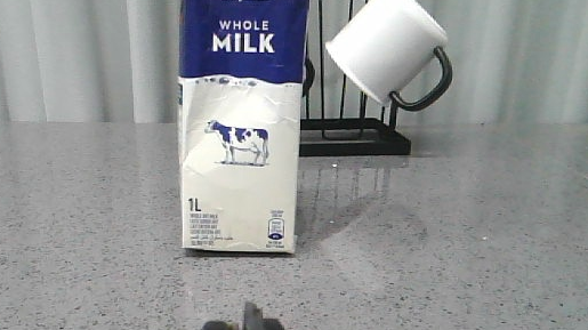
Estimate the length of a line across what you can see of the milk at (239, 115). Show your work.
Physical size ≈ 7.2 cm
Edges: (178, 115), (299, 116)
Size in the image = √((299 - 178)² + (116 - 115)²) = 121 px
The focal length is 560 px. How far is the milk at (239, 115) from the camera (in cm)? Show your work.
Depth = focal length · physical size / size in the image = 560 · 7.2 / 121 = 33.3 cm
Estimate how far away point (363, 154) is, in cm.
60.3
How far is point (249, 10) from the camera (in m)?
0.313
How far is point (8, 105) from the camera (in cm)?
76.3
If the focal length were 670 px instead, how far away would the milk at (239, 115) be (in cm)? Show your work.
Depth = focal length · physical size / size in the image = 670 · 7.2 / 121 = 39.9 cm
